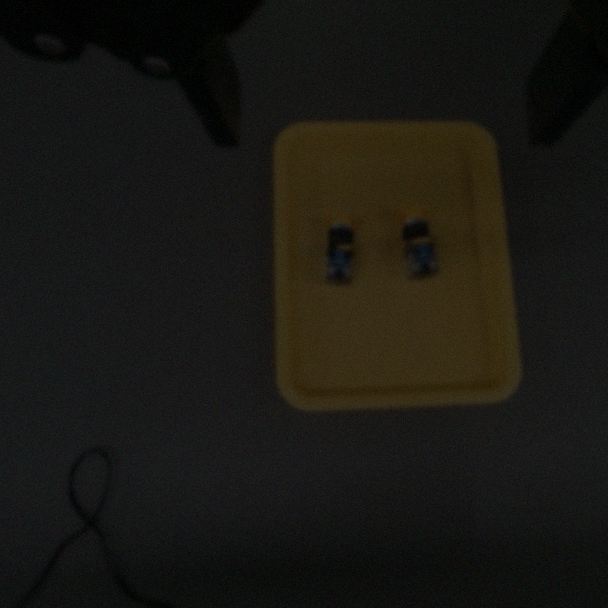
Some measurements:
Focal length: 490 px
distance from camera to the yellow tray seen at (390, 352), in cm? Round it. The estimated depth of the yellow tray seen at (390, 352) from the camera is 56 centimetres.
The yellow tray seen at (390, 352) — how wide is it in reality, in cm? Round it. The estimated width of the yellow tray seen at (390, 352) is 26 centimetres.
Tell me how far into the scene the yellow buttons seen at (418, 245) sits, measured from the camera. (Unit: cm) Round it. The yellow buttons seen at (418, 245) has a depth from the camera of 54 centimetres.
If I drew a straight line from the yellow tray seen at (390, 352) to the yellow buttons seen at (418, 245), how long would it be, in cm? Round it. The distance separating the yellow tray seen at (390, 352) and the yellow buttons seen at (418, 245) is roughly 12 centimetres.
